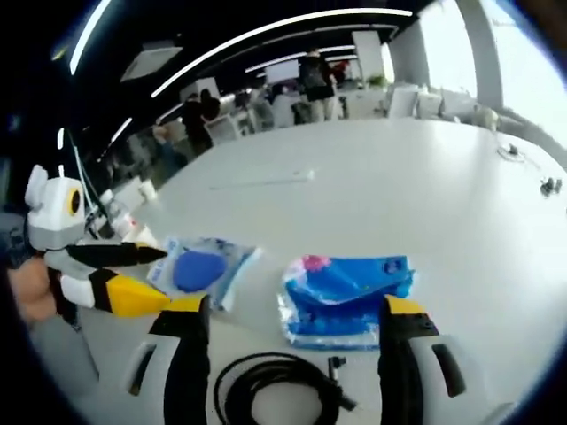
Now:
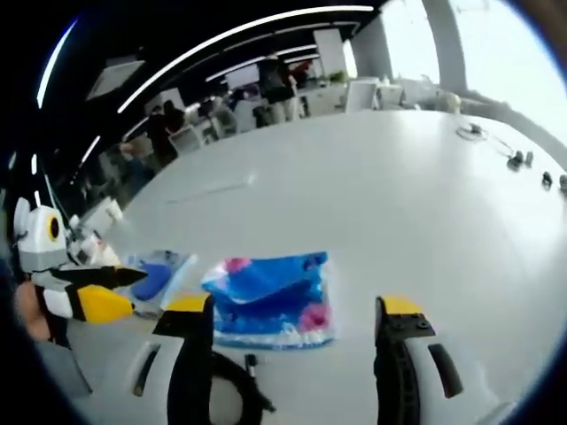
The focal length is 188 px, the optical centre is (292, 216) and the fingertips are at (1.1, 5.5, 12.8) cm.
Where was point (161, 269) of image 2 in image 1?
[215, 260]
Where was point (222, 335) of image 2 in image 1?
[300, 337]
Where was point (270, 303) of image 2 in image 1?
[356, 304]
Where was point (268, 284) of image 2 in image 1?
[355, 285]
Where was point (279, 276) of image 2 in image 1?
[363, 278]
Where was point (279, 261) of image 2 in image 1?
[358, 262]
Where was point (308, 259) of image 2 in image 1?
[388, 263]
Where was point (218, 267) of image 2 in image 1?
[295, 265]
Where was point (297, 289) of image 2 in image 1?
[386, 291]
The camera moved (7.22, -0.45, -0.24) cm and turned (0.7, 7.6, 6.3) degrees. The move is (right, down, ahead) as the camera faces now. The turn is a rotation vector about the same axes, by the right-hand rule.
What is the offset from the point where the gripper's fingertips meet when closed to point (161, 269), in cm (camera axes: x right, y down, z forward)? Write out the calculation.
In image 1: (215, 260)
Lens distortion: too large to triangulate
Depth by eye ≈ 24.6 cm
Right of the camera ≈ -21.6 cm
Down from the camera ≈ 8.7 cm
Offset = (right, down, depth) − fingertips = (-21.6, 8.7, 24.6) − (1.1, 5.5, 12.8) = (-22.7, 3.2, 11.8) cm
If I closed now, would that point be between the fingertips? no
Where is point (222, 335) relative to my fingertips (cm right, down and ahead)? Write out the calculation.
In image 1: (300, 337)
Lens distortion: too large to triangulate
Depth by eye ≈ 15.9 cm
Right of the camera ≈ -7.3 cm
Down from the camera ≈ 12.5 cm
Offset = (right, down, depth) − fingertips = (-7.3, 12.5, 15.9) − (1.1, 5.5, 12.8) = (-8.4, 7.0, 3.1) cm
If I closed now, would that point be between the fingertips? no
